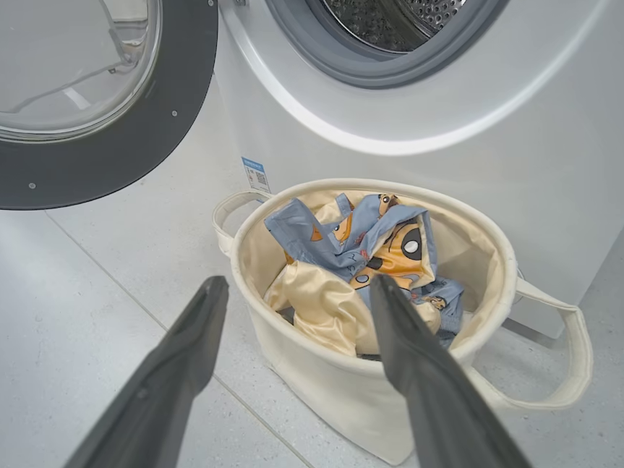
Operator: Checking: how far is the washing machine at pixel 417,142 from my camera right now (cm)? Digits only.
Robot: 44.9
Operator: In this picture, how far from the camera is the spot at pixel 561,44 (cm)? Digits only.
Robot: 29.2
Operator: Please determine how far apart the drum at pixel 394,11 and the spot at pixel 309,241 are. Answer in cm. Digits only.
Robot: 61.4
Operator: Depth to the drum at pixel 394,11, please. Answer in cm. Digits only.
Robot: 72.5
Operator: how far away is the spot at pixel 309,241 from the camera in this shot
Answer in cm. Digits only.
Robot: 35.2
